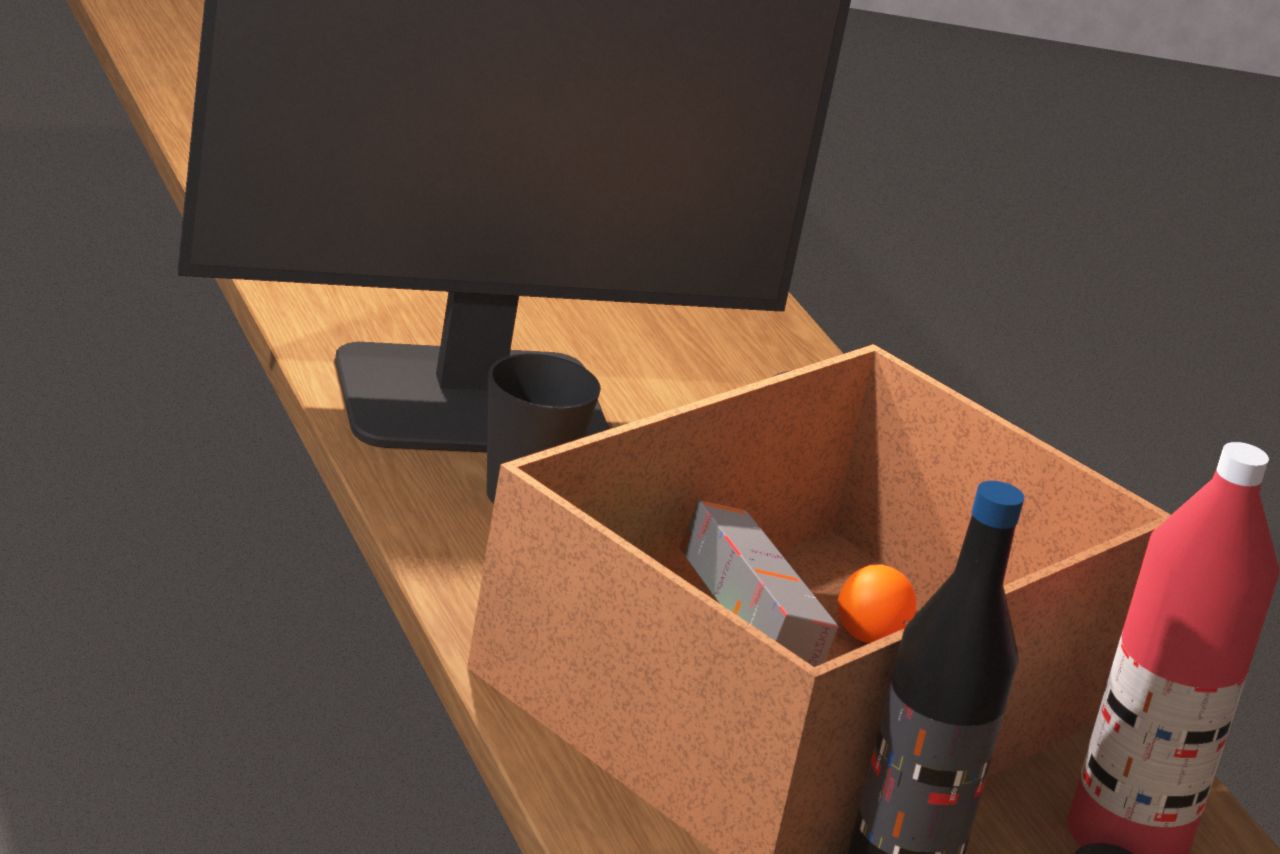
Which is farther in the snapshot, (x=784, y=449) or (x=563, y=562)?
(x=784, y=449)

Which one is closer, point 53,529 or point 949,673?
point 949,673

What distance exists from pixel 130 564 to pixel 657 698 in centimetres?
158.0

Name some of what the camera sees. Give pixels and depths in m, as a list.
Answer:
- box [756, 580]: 1.987 m
- bottle [1180, 666]: 1.879 m

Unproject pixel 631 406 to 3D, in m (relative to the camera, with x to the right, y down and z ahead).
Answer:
(-0.007, -0.018, 2.437)

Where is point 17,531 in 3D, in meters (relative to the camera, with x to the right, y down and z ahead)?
(-0.744, 0.125, 3.377)

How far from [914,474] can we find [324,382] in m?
0.514

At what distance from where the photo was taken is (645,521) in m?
2.102

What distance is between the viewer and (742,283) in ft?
7.821

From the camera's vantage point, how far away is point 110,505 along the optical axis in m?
3.464

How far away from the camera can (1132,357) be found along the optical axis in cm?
434.1

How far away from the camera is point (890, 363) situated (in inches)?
87.06

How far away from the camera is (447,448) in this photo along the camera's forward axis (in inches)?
91.00

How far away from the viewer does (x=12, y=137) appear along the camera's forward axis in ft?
14.302

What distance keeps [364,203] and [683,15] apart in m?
0.297

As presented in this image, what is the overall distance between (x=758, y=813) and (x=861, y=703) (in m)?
0.100

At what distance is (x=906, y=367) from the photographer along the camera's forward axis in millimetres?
2203

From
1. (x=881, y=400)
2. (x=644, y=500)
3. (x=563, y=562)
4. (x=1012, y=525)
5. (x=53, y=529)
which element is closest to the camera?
(x=1012, y=525)
